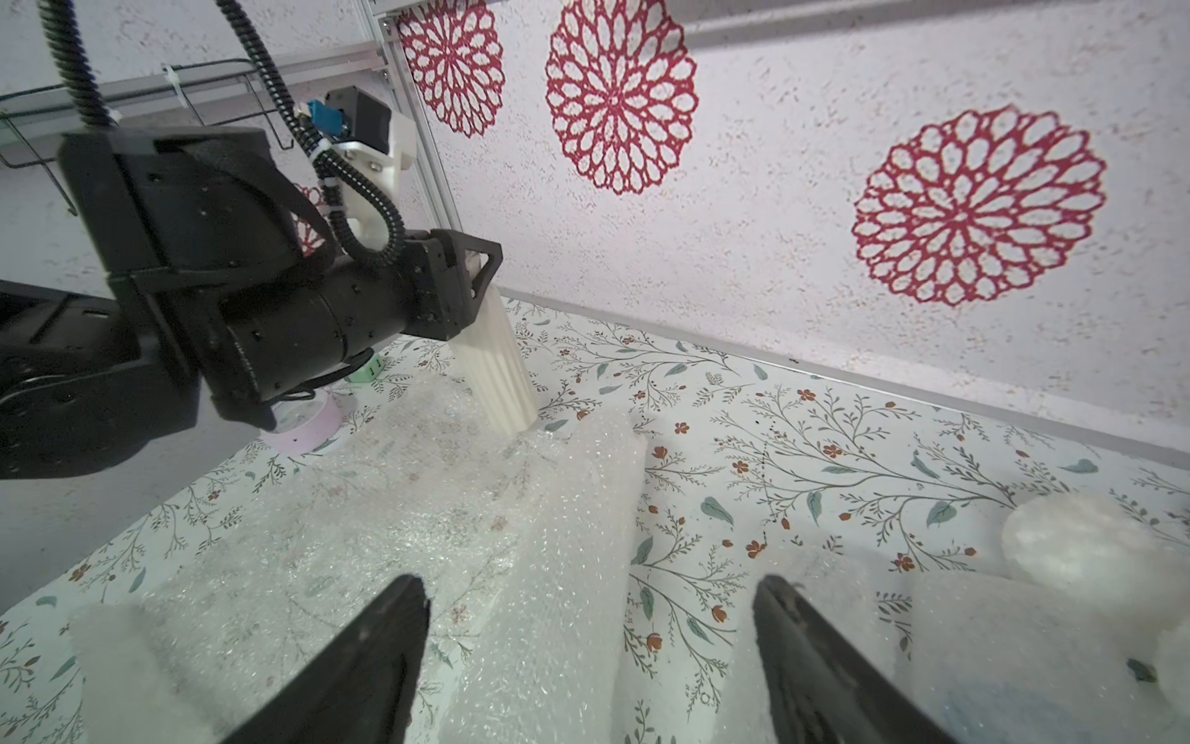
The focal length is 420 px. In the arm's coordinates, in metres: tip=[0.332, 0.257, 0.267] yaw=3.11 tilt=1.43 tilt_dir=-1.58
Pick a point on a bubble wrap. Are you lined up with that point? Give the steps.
Bubble wrap: at (535, 690)
Going straight down, the gripper lands: below the picture
Offset right in the picture ≈ -0.063 m
Offset up in the picture ≈ 0.045 m
Picture right, in the arm's axes = (cos(yaw), sin(yaw)) = (cos(3.11), sin(3.11)) = (-1.000, 0.032)
Picture up, in the arm's axes = (-sin(yaw), cos(yaw)) = (-0.032, -1.000)
Move = offset right * picture right + offset up * picture up = -0.063 * (-1.000, 0.032) + 0.045 * (-0.032, -1.000) = (0.062, -0.047) m
Goal = tip + move = (0.332, 0.257) + (0.062, -0.047) = (0.394, 0.210) m
Distance to move = sqrt(0.062^2 + (-0.047)^2) = 0.078 m
Lined up (within 0.02 m)? 0.078 >= 0.02, so no
